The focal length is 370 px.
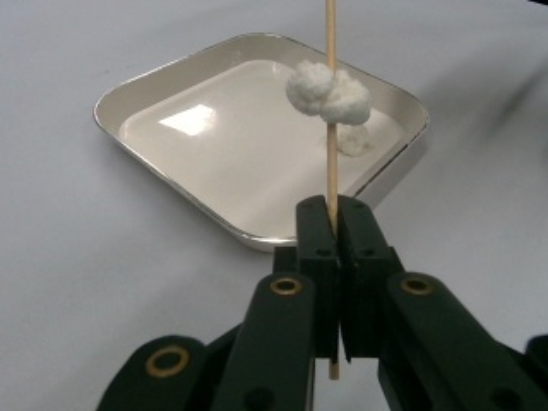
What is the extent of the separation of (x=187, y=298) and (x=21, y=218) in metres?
0.09

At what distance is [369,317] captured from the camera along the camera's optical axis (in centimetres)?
7.6

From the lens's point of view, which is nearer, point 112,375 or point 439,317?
point 439,317

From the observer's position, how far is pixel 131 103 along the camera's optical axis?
0.23 meters

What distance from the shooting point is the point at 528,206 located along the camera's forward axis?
19.4 centimetres

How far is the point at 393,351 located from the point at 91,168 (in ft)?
0.60

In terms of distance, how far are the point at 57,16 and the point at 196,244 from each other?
27.2 centimetres

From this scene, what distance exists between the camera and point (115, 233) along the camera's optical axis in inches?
6.78

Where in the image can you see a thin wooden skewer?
(331, 161)

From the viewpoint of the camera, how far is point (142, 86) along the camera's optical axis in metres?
0.23

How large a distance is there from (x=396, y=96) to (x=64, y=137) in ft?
0.66

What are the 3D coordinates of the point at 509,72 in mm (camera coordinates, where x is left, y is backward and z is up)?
(-192, -292, 108)

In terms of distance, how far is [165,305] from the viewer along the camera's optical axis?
0.492 feet

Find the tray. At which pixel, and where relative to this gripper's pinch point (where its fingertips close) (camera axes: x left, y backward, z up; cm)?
(151,84), offset (9.0, -11.9, 8.2)

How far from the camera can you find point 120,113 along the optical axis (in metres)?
0.22

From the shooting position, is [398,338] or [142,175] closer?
[398,338]

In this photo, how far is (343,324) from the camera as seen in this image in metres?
0.08

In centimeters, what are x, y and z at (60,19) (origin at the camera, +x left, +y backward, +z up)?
(17.6, -31.5, 15.4)

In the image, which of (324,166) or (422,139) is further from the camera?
(422,139)
